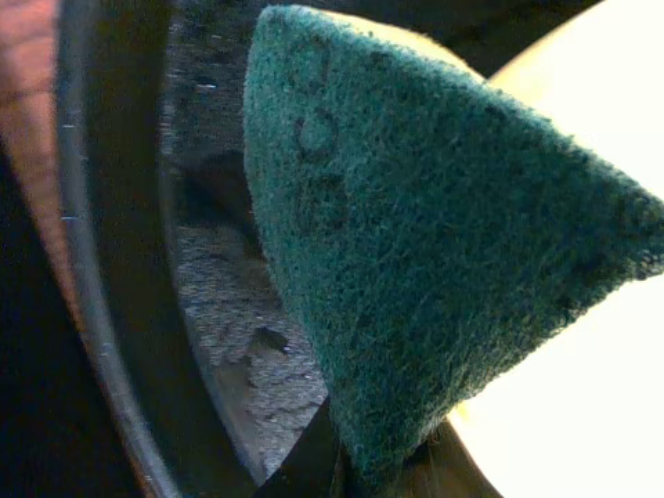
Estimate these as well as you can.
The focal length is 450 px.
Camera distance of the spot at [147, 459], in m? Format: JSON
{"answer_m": 0.137}
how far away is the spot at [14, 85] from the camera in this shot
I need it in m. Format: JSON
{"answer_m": 0.146}
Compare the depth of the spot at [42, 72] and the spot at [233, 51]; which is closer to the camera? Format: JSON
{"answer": "spot at [233, 51]"}
